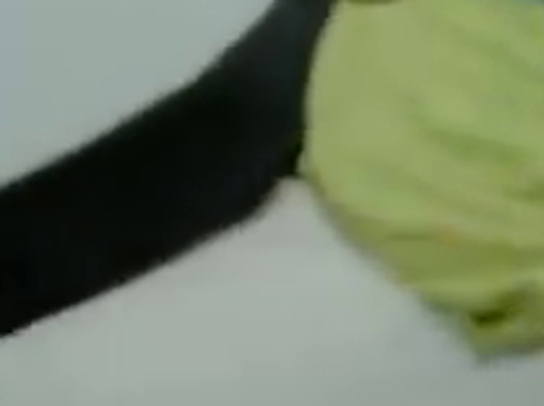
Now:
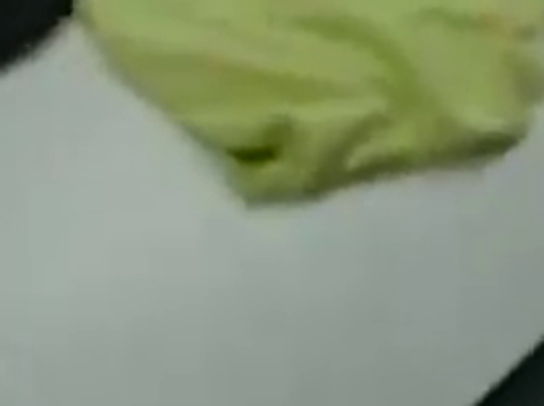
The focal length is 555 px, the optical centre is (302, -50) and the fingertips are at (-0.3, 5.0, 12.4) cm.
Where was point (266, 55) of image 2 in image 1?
[492, 221]
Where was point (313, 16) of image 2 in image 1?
[530, 181]
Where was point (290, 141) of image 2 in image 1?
[523, 304]
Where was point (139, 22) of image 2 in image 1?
[365, 184]
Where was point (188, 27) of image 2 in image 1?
[413, 189]
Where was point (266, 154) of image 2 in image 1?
[500, 315]
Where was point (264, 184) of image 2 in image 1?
[497, 342]
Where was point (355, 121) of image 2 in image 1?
out of view
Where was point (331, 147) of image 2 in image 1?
out of view
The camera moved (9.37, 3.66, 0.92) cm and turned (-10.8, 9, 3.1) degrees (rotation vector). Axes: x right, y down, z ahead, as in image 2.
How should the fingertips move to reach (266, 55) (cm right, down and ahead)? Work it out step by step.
In image 1: (492, 221)
Lens distortion: too large to triangulate
Estimated depth ≈ 32.0 cm
Right of the camera = (x − centre x) × depth ÷ focal length = (266 − 302) × 32.0 ÷ 555 = -2.1 cm
Down from the camera = (y − centre y) × depth ÷ focal length = (55 − (-50)) × 32.0 ÷ 555 = 6.1 cm
From the fingertips = (right, down, depth) − fingertips = (-2.1, 6.1, 32.0) − (-0.3, 5.0, 12.4) = (-1.8, 1.1, 19.6) cm
Between the fingers? no
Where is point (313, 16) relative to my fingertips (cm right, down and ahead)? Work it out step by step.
In image 1: (530, 181)
Lens distortion: too large to triangulate
Estimated depth ≈ 34.8 cm
Right of the camera = (x − centre x) × depth ÷ focal length = (313 − 302) × 34.8 ÷ 555 = 0.7 cm
Down from the camera = (y − centre y) × depth ÷ focal length = (16 − (-50)) × 34.8 ÷ 555 = 4.1 cm
From the fingertips = (right, down, depth) − fingertips = (0.7, 4.1, 34.8) − (-0.3, 5.0, 12.4) = (1.0, -0.9, 22.4) cm
Between the fingers? no
